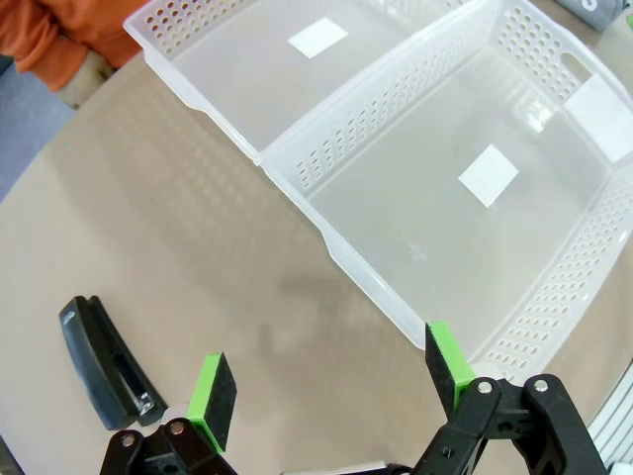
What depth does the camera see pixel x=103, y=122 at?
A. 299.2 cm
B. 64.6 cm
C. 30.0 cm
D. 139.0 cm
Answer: C
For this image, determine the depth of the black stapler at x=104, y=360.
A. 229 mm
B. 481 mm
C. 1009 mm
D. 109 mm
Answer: A
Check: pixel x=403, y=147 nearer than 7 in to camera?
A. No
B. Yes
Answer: A
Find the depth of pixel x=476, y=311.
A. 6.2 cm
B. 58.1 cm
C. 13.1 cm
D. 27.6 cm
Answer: D
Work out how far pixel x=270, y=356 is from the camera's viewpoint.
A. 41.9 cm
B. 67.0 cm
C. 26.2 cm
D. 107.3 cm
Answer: C
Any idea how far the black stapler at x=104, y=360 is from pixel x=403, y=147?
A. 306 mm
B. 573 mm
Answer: A
